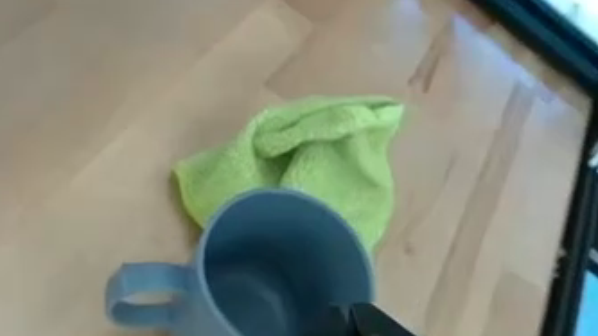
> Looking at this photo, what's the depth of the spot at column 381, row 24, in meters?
~0.564 meters
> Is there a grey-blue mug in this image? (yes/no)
yes
